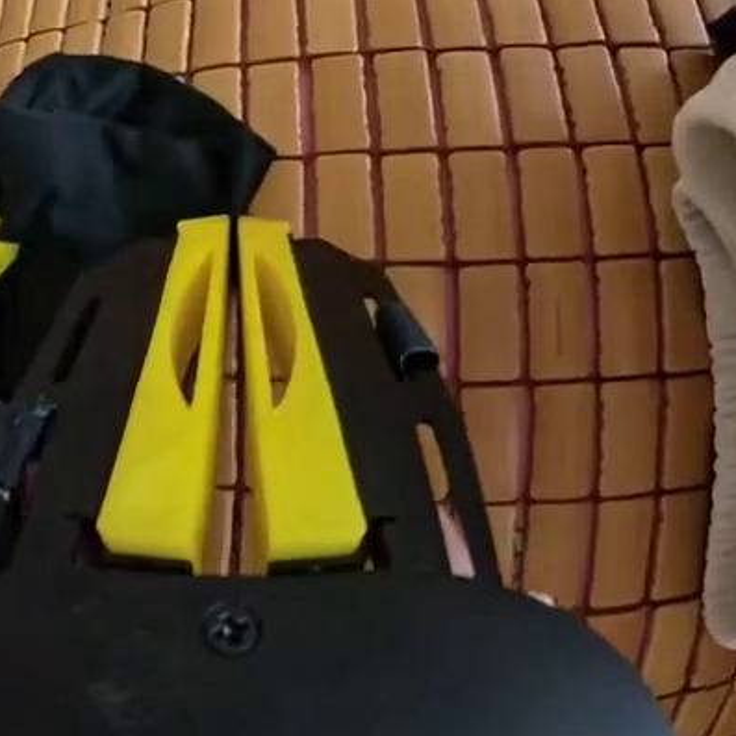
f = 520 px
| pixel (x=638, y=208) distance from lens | 187 millimeters |
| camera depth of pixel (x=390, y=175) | 192 millimeters |
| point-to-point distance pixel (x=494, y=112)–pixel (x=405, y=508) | 169 millimeters |
